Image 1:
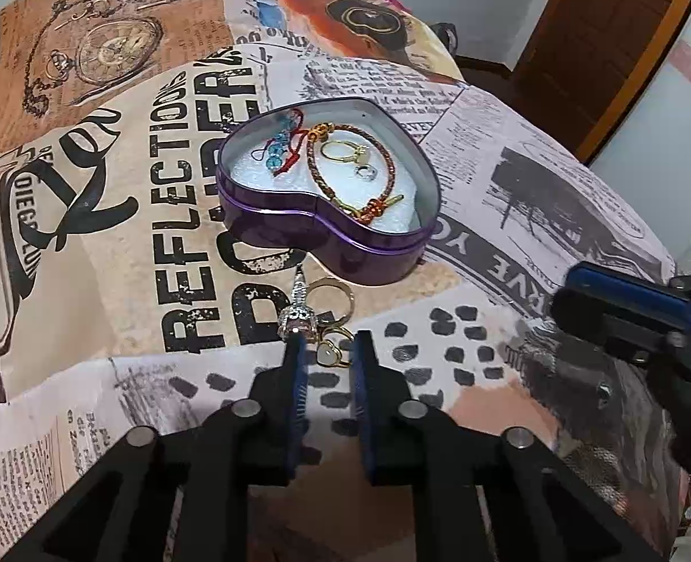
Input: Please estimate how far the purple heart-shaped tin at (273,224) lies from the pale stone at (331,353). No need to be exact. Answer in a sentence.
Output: Measured point to point, the purple heart-shaped tin at (273,224) and the pale stone at (331,353) are 2 inches apart.
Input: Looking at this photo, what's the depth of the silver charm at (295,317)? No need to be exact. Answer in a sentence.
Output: The silver charm at (295,317) sits 5 inches from the camera.
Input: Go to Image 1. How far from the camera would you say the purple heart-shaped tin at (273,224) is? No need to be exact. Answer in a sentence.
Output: The camera is separated from the purple heart-shaped tin at (273,224) by 6 inches.
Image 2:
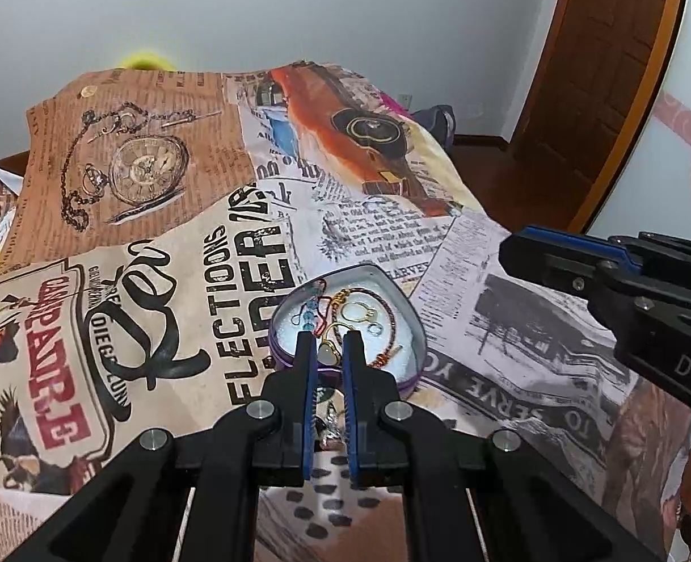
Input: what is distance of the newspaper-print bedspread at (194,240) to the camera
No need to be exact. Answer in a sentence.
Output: The depth of the newspaper-print bedspread at (194,240) is 12 inches.
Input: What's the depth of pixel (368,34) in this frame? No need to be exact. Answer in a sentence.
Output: In camera coordinates, pixel (368,34) has a depth of 48 inches.
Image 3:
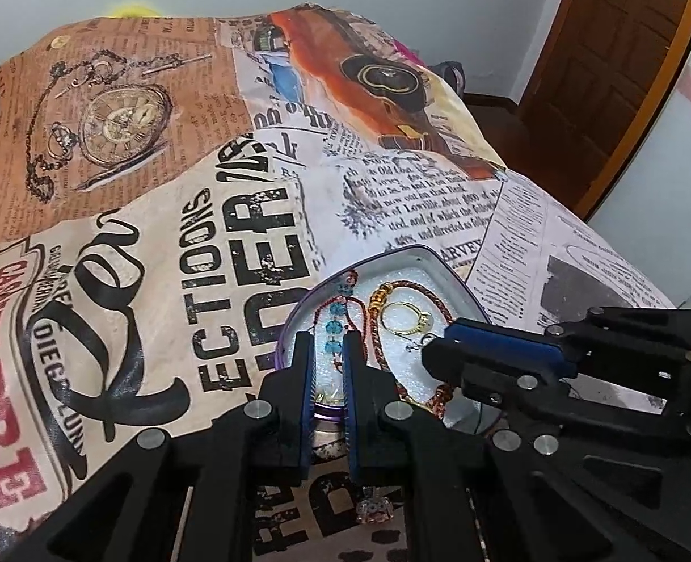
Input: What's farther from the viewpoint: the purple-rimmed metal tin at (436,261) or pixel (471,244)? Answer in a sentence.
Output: Between the purple-rimmed metal tin at (436,261) and pixel (471,244), the one lying at greater depth is pixel (471,244).
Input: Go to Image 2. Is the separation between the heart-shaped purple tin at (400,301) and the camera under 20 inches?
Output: Yes
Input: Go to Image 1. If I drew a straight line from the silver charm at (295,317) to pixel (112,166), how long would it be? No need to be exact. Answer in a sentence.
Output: Between the silver charm at (295,317) and pixel (112,166), the distance is 5 inches.
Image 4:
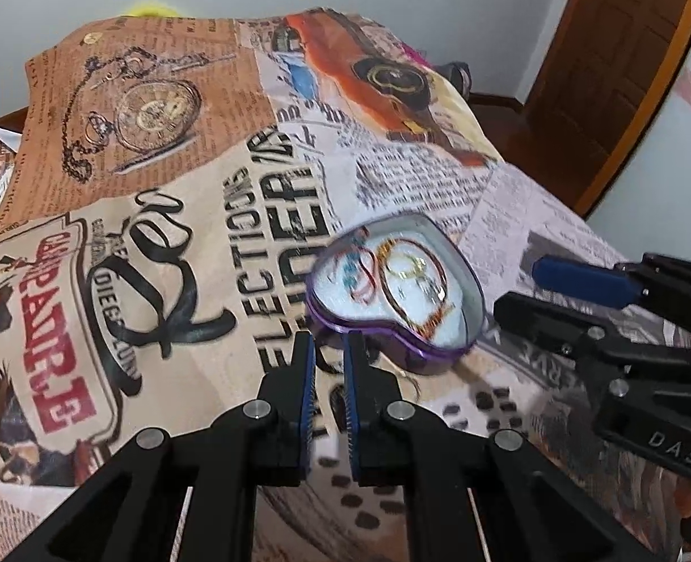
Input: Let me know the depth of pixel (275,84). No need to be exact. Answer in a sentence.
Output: Seen from the camera, pixel (275,84) lies at a depth of 16 inches.
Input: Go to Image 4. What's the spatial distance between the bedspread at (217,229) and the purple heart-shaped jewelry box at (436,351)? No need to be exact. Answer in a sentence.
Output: Between the bedspread at (217,229) and the purple heart-shaped jewelry box at (436,351), the distance is 6 inches.
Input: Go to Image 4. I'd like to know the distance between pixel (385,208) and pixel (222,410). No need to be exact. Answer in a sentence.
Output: As the crow flies, pixel (385,208) to pixel (222,410) is 7 inches.
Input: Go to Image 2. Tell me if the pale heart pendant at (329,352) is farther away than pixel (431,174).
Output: No
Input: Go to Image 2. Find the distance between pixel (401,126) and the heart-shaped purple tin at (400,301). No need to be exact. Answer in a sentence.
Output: A straight line from pixel (401,126) to the heart-shaped purple tin at (400,301) would be 21 inches long.
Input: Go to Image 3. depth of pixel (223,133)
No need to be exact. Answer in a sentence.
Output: The z-distance from the camera to pixel (223,133) is 13 inches.
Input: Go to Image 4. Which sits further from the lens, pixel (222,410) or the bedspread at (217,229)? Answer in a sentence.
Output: Between the bedspread at (217,229) and pixel (222,410), the one lying at greater depth is the bedspread at (217,229).
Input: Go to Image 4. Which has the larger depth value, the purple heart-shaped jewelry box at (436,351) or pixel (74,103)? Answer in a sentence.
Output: Depth comparison of the purple heart-shaped jewelry box at (436,351) and pixel (74,103): the farther is pixel (74,103).
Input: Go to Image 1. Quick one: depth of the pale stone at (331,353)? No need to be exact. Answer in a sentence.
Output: The pale stone at (331,353) is at a depth of 5 inches.
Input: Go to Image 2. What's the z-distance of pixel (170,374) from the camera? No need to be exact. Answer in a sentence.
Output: The picture puts pixel (170,374) at a depth of 8 inches.
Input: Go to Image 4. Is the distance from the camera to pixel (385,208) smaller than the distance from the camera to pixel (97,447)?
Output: No
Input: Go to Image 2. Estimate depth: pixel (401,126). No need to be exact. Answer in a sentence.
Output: The camera's distance to pixel (401,126) comes out to 26 inches.
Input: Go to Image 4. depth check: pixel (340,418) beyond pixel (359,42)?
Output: No
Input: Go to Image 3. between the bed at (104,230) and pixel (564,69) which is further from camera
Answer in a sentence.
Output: Depth comparison of the bed at (104,230) and pixel (564,69): the farther is pixel (564,69).
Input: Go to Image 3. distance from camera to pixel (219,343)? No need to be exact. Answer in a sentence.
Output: The estimated depth of pixel (219,343) from the camera is 6 inches.
